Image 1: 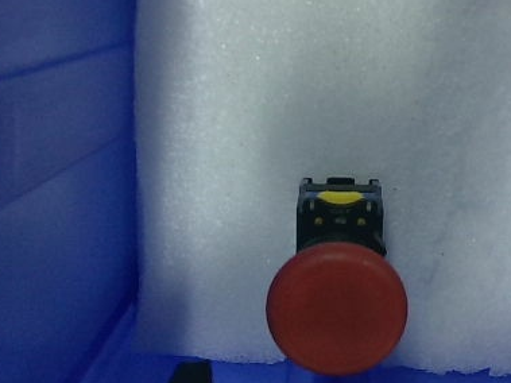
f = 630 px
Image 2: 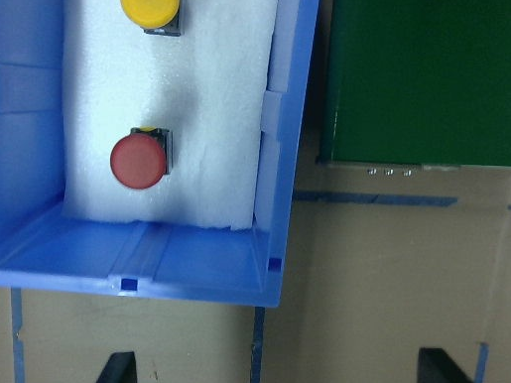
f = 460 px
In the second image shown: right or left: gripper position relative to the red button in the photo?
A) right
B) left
A)
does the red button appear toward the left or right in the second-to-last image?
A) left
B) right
B)
